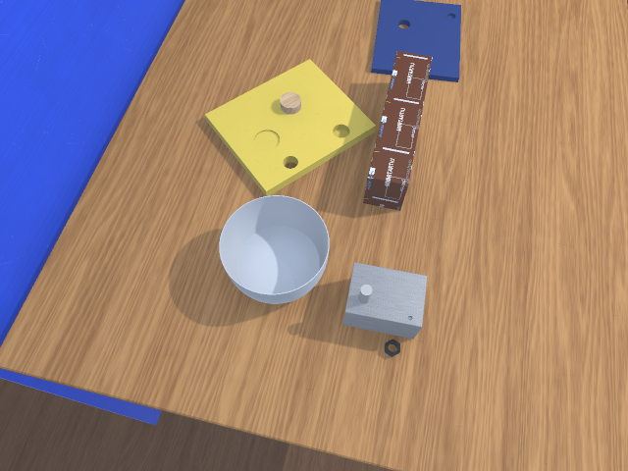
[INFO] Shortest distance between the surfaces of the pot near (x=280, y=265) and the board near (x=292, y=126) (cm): 5
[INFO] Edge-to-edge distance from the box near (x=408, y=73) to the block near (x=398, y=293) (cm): 12
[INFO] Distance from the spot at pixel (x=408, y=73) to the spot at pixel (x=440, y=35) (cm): 19
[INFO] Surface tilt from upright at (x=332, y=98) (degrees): 90
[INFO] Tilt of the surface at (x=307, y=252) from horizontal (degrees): 0
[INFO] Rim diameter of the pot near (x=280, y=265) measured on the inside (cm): 14
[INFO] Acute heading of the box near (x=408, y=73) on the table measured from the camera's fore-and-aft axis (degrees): 14
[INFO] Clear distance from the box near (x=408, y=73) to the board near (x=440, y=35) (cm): 2
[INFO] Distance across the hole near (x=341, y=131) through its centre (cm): 3
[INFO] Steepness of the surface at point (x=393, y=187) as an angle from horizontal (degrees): 89
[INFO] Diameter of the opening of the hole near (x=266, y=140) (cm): 4
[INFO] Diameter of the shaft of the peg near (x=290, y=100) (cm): 3
